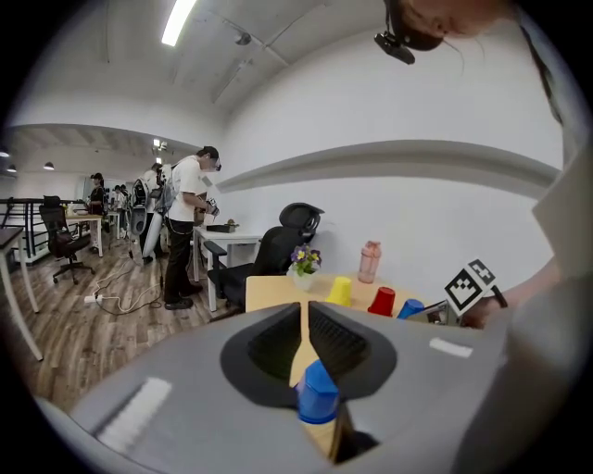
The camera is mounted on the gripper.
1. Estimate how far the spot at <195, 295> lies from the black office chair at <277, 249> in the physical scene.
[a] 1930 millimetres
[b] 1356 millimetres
b
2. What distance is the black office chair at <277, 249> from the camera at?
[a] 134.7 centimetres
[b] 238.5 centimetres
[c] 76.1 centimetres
c
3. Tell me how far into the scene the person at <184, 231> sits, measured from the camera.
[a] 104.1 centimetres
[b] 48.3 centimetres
a
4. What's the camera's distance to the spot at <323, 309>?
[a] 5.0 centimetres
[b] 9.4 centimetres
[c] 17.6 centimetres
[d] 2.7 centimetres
b
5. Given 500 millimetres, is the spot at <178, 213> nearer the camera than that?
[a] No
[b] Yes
a
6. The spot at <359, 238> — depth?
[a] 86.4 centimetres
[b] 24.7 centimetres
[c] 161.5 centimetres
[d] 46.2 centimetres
a
